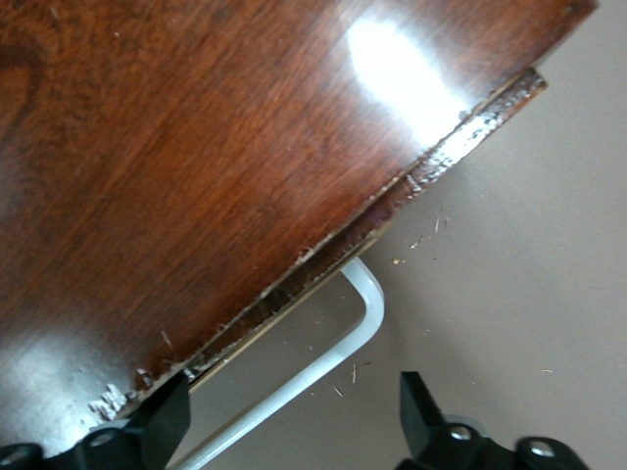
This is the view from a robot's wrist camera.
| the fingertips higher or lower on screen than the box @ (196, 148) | lower |
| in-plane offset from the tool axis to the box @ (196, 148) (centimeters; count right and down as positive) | -2.4, -9.3 |
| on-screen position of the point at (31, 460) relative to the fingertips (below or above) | below |
